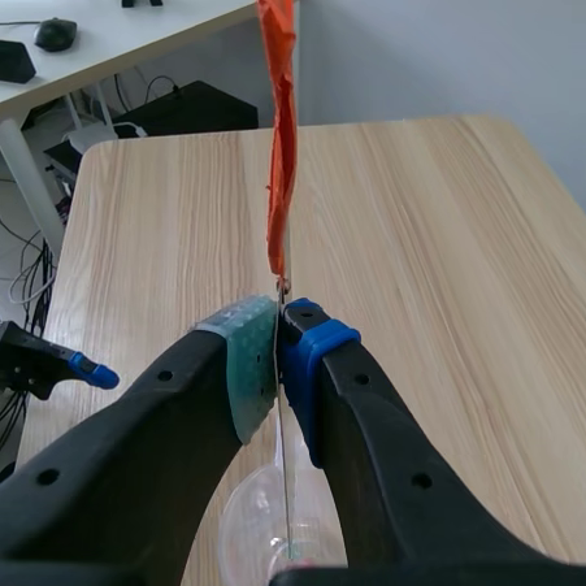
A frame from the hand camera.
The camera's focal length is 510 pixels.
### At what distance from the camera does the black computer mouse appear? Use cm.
82.6 cm.

